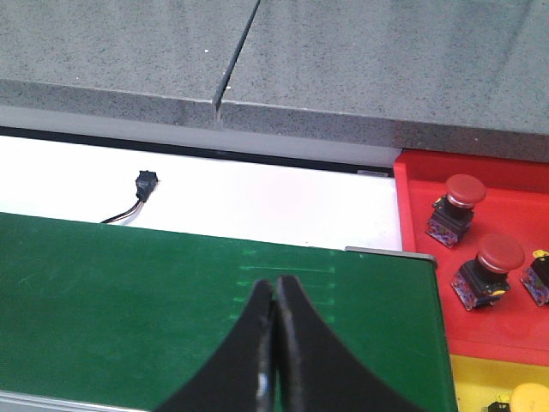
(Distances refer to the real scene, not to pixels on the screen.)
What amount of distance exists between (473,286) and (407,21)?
40.7 centimetres

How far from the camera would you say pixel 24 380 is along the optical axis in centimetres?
28.4

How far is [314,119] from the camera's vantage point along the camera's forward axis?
0.465m

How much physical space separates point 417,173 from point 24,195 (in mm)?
460

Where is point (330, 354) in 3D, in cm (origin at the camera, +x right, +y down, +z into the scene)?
(1.0, 2.9, 7.6)

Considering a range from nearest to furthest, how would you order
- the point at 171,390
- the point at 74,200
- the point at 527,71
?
the point at 171,390, the point at 74,200, the point at 527,71

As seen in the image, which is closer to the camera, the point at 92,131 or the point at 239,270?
the point at 239,270

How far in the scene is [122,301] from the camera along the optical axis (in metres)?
0.324

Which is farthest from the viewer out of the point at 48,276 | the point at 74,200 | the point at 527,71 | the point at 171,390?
the point at 527,71

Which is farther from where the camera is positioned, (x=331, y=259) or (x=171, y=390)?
(x=331, y=259)

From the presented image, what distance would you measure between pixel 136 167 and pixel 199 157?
77 mm

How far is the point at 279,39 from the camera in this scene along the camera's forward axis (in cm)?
56.4

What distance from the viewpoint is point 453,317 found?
0.393 metres

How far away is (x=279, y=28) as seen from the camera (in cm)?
58.3

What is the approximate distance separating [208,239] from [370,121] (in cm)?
22.0

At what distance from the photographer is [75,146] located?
1.796 ft

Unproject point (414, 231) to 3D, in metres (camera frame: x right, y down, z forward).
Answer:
(0.150, 0.037, 0.460)

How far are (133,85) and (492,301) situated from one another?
0.433m

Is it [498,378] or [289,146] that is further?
[289,146]

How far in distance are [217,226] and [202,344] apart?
177mm

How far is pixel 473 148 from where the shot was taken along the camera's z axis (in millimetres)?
463

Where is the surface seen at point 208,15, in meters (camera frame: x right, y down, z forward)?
(-0.098, -0.259, 0.603)

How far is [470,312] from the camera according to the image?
396 millimetres
